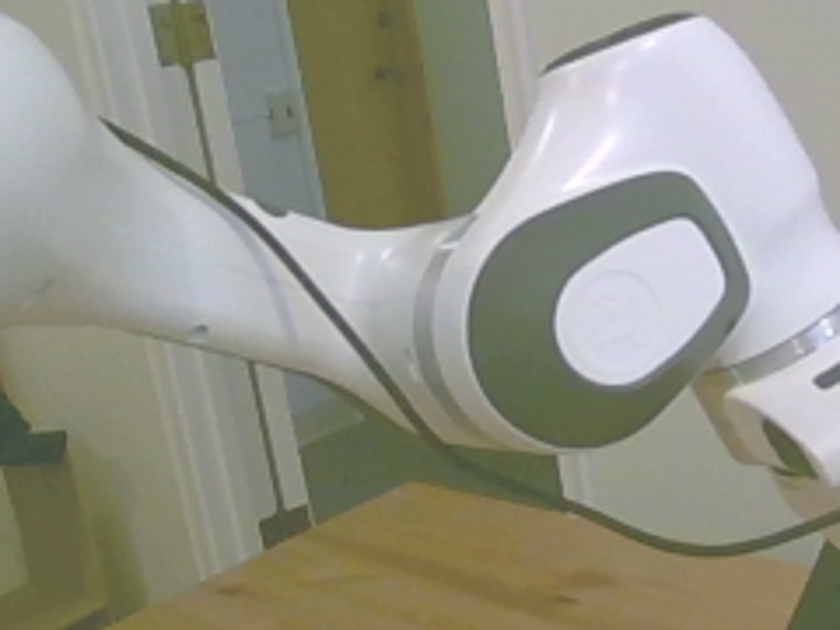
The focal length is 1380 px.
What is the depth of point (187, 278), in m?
0.516
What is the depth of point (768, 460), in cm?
53.7
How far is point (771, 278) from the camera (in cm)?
51.7
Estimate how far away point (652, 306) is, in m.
0.474
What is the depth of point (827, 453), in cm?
48.6
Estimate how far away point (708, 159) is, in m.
0.503
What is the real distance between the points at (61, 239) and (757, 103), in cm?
24.8
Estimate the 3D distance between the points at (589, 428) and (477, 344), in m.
0.049
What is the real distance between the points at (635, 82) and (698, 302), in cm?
8.4
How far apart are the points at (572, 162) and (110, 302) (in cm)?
17.3
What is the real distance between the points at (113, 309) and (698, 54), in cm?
23.1
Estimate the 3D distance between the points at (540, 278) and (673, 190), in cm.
6.1
